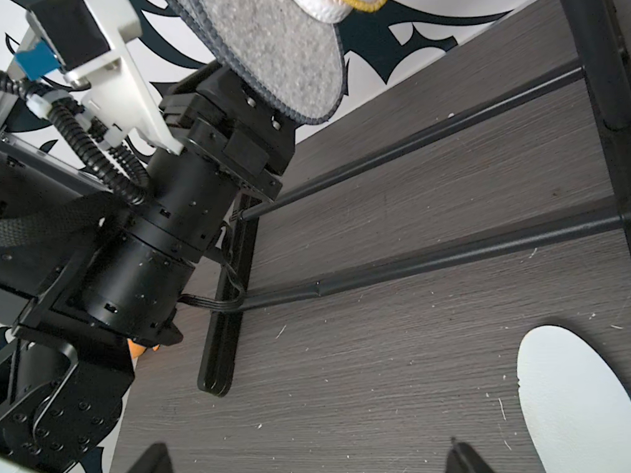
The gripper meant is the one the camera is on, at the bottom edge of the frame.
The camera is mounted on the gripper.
Prompt: How big is the sideways gap from the hand to the white insole at (x=587, y=447), and which way (millimetres)? Reply in plain English.
Response: Maybe 196mm to the right.

Prompt: Along the approach vector, what's the offset from the TCP to the white insole at (x=587, y=447) (millimetres)? Reply in plain English.
Response: Close to 143mm.

